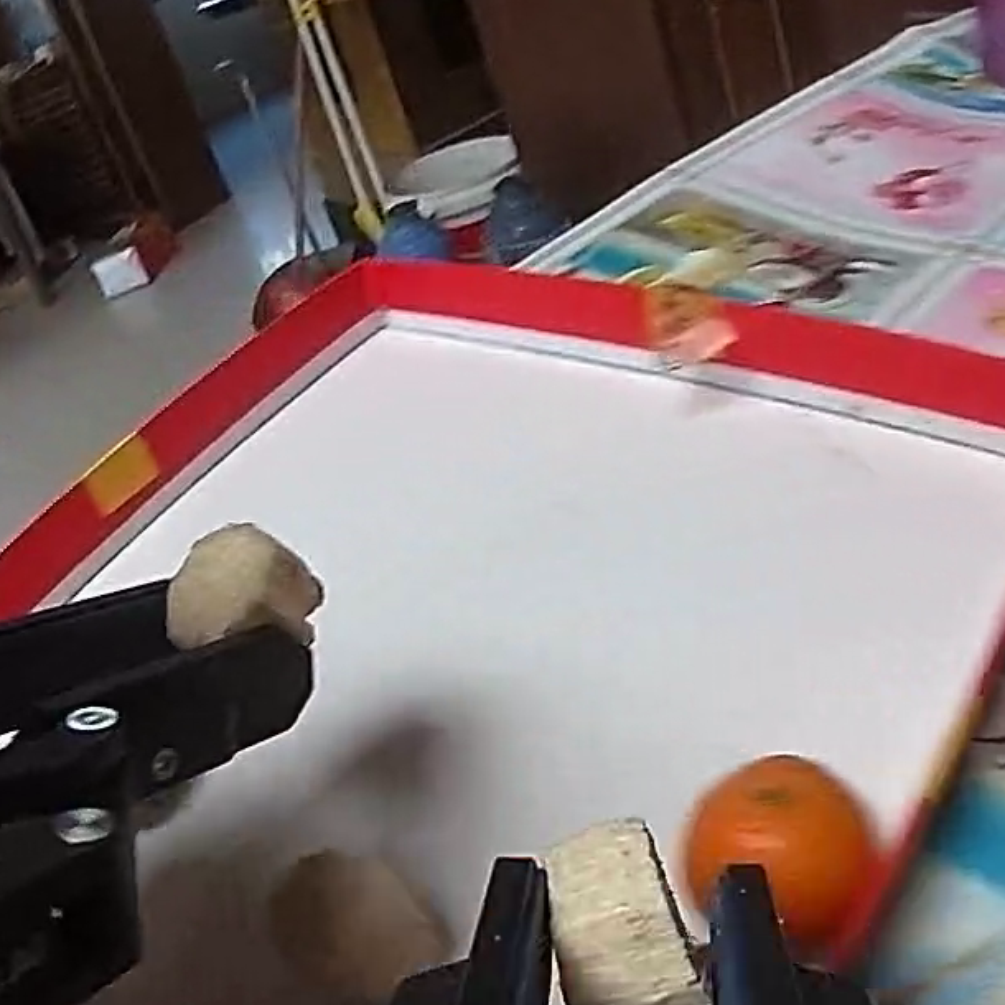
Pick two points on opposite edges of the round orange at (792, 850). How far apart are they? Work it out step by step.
Actual size ≈ 3.1 cm
Edge pixels: (696, 808), (869, 884)
Size in pixels = √((869 - 696)² + (884 - 808)²) = 189 px
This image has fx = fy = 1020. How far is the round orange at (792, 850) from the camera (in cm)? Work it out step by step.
Depth = focal length · actual size / size in pixels = 1020 · 3.1 / 189 = 16.7 cm
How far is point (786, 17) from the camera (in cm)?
131.8
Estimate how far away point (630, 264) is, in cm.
37.5
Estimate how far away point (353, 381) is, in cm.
34.3
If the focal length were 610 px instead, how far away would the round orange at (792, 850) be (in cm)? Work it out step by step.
Depth = focal length · actual size / size in pixels = 610 · 3.1 / 189 = 10.0 cm
